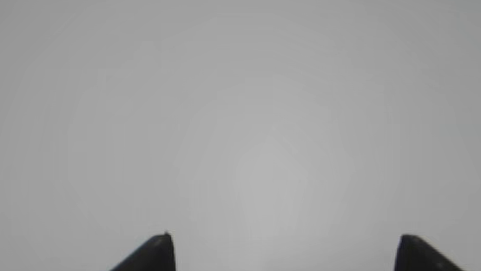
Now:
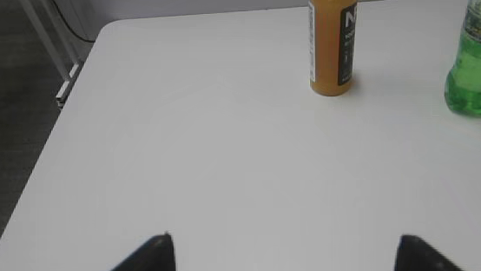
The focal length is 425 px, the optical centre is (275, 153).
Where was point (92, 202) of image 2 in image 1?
[58, 99]
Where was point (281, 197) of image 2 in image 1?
[291, 95]
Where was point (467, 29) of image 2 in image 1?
out of view
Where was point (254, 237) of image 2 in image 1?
[257, 149]
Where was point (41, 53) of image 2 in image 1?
out of view
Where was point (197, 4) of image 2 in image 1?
out of view
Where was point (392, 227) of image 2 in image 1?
[430, 137]
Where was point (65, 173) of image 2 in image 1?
[20, 56]
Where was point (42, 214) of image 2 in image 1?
[0, 113]
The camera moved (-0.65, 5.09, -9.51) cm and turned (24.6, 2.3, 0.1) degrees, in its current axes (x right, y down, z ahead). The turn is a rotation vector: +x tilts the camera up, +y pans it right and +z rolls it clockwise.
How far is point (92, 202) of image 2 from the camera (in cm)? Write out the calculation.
Same point in image 1: (58, 99)
Lens distortion: small
Without the rotation = (58, 99) rotated by (-24.6, -2.3, -0.1) degrees = (27, 287)
Parallax in y = 287 - 202 = 85 px
Pixels from centre = 287 - 153 = 134 px
Depth = (focal length * move down - pixels from centre * move ahead) / parallax = (425 * 5.09 - 134 * (-9.51)) / 85 = (2163.25 - (-1274.34)) / 85 = 3437.59 / 85 = 40.4 cm
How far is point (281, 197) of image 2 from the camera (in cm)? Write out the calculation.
Same point in image 1: (291, 95)
Lens distortion: small
Without the rotation = (291, 95) rotated by (-24.6, -2.3, -0.1) degrees = (274, 282)
Parallax in y = 282 - 197 = 85 px
Pixels from centre = 282 - 153 = 129 px
Depth = (focal length * move down - pixels from centre * move ahead) / parallax = (425 * 5.09 - 129 * (-9.51)) / 85 = (2163.25 - (-1226.79)) / 85 = 3390.04 / 85 = 39.9 cm
